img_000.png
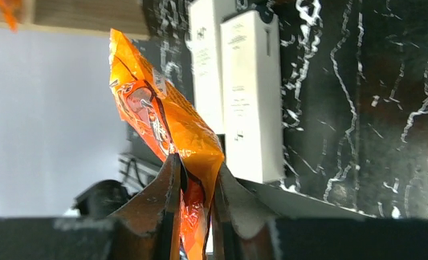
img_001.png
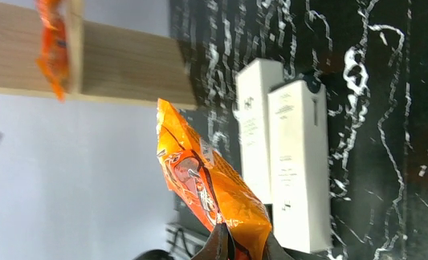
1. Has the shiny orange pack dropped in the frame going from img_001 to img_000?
no
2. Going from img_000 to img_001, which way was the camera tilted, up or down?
up
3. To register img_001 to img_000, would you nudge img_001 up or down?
up
